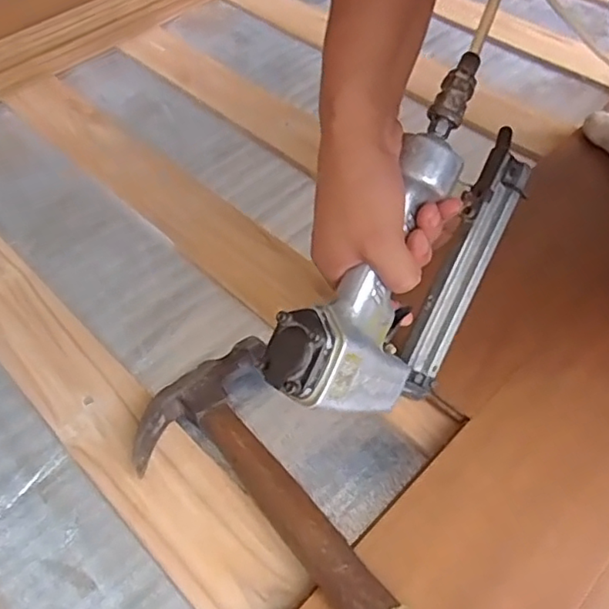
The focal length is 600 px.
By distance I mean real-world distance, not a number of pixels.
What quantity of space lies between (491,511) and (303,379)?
182 millimetres

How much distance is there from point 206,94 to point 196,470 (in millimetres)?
537

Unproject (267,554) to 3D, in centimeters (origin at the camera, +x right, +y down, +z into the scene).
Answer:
(-2.7, 18.4, 44.1)

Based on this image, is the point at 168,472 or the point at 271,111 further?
the point at 271,111

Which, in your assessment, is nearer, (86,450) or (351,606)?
(351,606)

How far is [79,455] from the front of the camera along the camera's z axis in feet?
1.611

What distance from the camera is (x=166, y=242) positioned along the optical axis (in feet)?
2.134

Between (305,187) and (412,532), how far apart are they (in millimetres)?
397

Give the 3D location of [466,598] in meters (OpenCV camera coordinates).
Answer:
(0.108, 0.197, 0.403)

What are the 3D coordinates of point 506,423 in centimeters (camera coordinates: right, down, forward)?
(16.1, 9.5, 48.0)

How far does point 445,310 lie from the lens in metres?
0.475

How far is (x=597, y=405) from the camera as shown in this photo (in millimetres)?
492

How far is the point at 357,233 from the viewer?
37.7cm

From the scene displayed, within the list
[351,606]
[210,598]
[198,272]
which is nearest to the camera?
[351,606]

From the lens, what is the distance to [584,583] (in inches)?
16.05

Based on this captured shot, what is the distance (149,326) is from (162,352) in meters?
0.034

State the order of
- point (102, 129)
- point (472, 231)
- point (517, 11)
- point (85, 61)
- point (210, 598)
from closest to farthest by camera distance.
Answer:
point (210, 598) < point (472, 231) < point (102, 129) < point (85, 61) < point (517, 11)

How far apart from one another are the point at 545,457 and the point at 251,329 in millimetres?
279

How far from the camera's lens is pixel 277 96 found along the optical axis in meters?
0.806

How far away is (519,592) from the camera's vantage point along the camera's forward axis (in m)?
0.405

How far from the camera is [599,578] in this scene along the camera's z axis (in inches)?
16.15

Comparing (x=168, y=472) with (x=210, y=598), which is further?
(x=168, y=472)

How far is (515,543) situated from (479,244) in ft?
0.724
